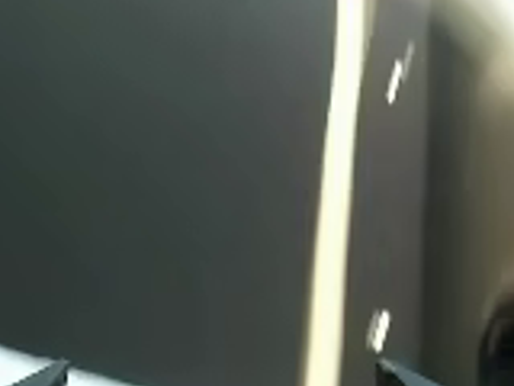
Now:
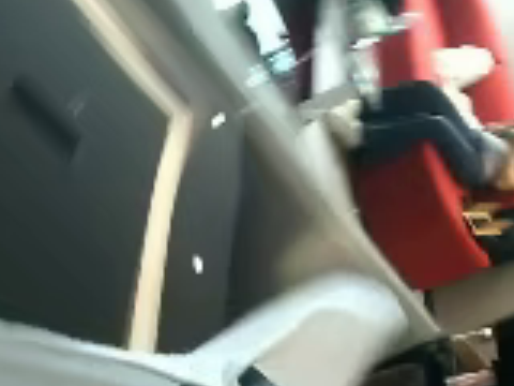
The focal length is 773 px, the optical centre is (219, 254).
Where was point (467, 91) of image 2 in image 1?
out of view
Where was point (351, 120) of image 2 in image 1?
out of view
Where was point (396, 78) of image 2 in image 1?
out of view
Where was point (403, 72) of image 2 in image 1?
out of view
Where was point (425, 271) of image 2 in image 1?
out of view
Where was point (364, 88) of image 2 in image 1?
out of view
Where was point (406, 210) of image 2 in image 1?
out of view
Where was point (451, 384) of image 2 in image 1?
out of view
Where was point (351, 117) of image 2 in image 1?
out of view
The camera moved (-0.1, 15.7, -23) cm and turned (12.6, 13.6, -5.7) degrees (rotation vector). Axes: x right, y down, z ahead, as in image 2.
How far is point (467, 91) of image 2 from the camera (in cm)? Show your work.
In image 1: out of view, so can't triangulate
Depth ≈ 314.8 cm
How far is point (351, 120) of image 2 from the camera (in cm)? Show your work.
In image 1: out of view, so can't triangulate
Depth ≈ 264.5 cm
